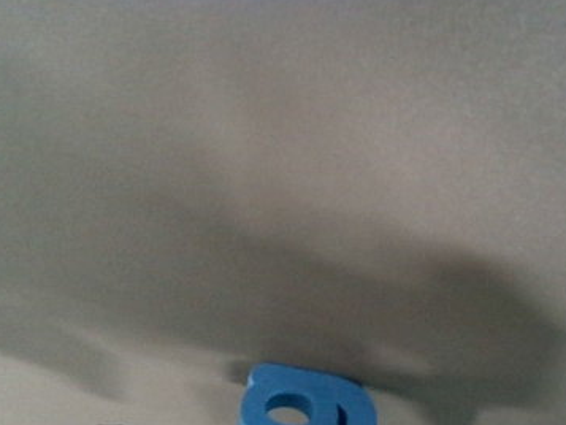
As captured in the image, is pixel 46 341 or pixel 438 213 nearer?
pixel 438 213

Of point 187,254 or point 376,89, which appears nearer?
point 376,89

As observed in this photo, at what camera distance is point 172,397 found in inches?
6.69

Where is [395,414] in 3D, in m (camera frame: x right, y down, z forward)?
(0.030, 0.053, 0.158)

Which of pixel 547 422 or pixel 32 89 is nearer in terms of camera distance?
pixel 32 89

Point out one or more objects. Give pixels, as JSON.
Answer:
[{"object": "blue letter", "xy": [305, 421]}]

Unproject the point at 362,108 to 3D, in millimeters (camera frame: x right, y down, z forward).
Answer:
(14, -18, 108)

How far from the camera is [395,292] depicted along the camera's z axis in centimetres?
13.3

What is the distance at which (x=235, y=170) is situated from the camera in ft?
0.399

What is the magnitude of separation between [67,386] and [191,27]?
11.5 centimetres

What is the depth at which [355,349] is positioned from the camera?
14.6 cm

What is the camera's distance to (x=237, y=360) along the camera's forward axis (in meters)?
0.156

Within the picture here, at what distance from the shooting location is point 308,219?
0.411ft

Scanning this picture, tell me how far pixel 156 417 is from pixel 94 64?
0.106 m

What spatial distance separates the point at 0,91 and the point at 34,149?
0.042 feet

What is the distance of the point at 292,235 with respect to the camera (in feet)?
0.421

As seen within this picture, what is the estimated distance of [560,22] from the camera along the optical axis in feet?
0.305

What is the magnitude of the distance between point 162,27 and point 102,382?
10.6cm
